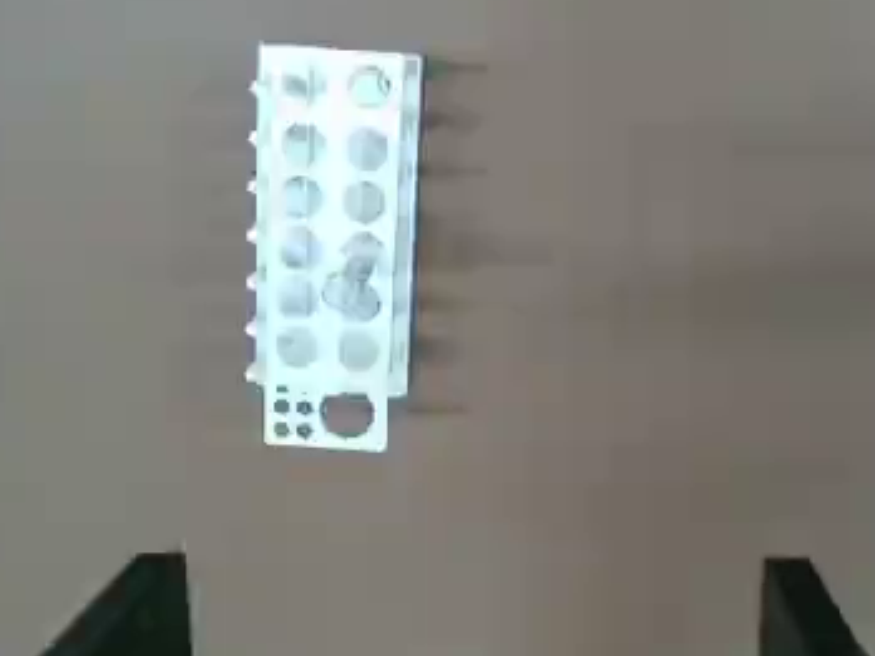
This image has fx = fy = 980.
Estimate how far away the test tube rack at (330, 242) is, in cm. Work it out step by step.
Real size ≈ 22.3 cm
Opposite edges: (323, 447), (339, 50)
Size in the image = √((339 - 323)² + (447 - 50)²) = 397 px
Depth = focal length × real size / size in the image = 980 × 22.3 / 397 = 55.0 cm
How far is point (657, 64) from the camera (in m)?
0.61
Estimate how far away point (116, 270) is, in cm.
63.3
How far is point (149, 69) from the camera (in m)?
0.61
